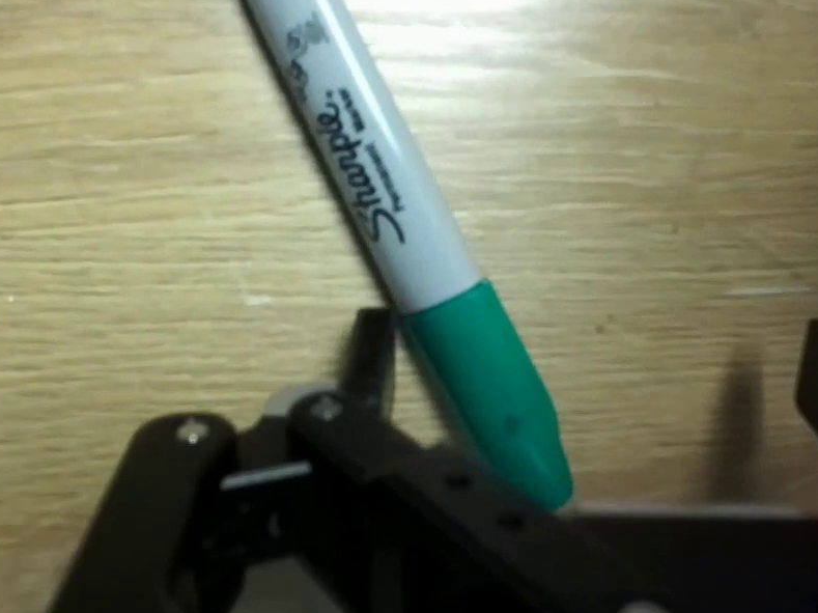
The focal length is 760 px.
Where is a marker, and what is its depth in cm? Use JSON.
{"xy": [473, 357], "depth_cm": 15.4}
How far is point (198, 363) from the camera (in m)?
0.167
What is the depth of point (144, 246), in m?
0.164
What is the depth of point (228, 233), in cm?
16.6
